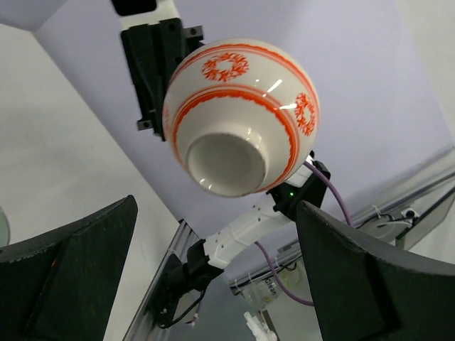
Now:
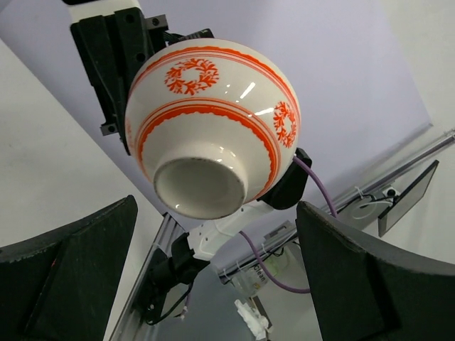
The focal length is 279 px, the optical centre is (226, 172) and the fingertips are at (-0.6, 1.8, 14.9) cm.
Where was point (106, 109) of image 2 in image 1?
[143, 106]
